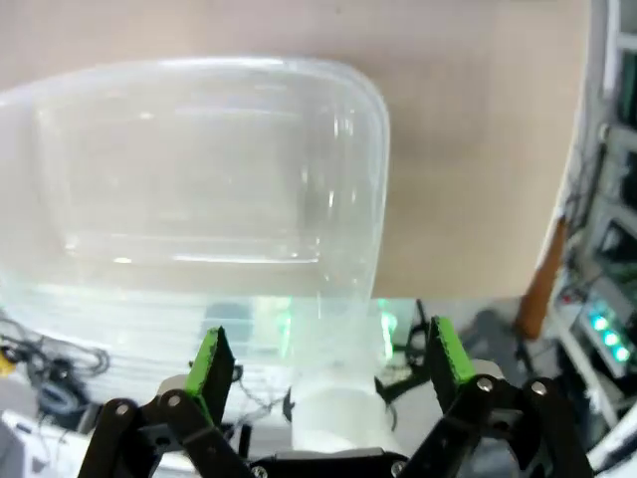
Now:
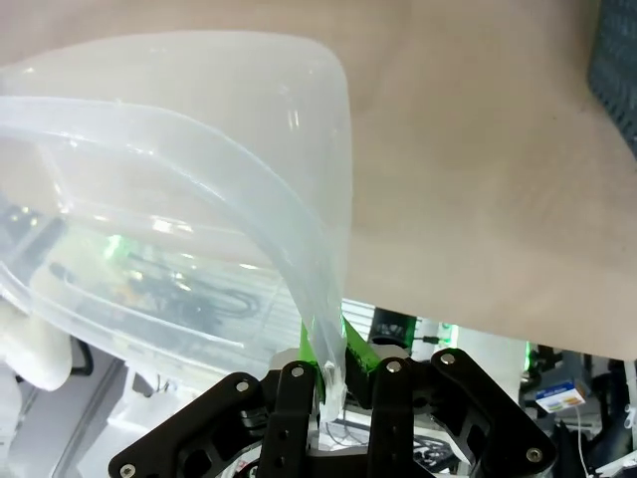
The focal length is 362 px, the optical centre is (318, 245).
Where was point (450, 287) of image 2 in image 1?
[195, 237]
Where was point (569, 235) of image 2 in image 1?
[290, 118]
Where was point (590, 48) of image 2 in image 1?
out of view
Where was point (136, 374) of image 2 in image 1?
[35, 459]
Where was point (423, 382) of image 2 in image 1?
on the gripper
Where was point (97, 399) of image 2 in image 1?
out of view
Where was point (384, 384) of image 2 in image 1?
on the gripper
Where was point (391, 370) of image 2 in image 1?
on the gripper
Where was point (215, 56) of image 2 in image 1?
out of view
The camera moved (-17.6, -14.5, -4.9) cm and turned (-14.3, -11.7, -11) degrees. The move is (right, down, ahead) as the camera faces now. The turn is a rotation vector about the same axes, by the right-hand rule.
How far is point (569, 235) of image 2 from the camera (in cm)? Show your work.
In image 1: (290, 118)
Lens distortion: too large to triangulate
Depth by eye ≈ 27.5 cm
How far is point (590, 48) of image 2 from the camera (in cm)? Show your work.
In image 1: out of view, so can't triangulate
Depth by eye ≈ 16.7 cm
